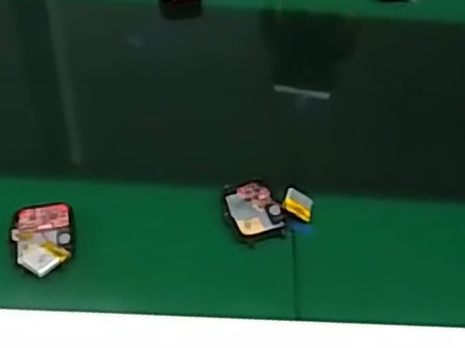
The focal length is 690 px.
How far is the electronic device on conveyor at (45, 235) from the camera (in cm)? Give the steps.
Edge pixels: (42, 204), (42, 278)
True span ≈ 4.5 cm
Apparent span = 278 - 204 = 74 px
Distance = focal length × true span / apparent span = 690 × 4.5 / 74 = 42.0 cm
